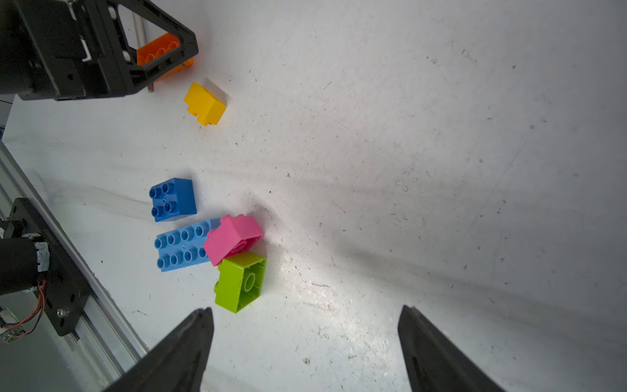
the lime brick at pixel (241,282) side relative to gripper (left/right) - Left.
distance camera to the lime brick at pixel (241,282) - 6.0 inches.
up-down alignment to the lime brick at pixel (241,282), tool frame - 1.2 inches down.
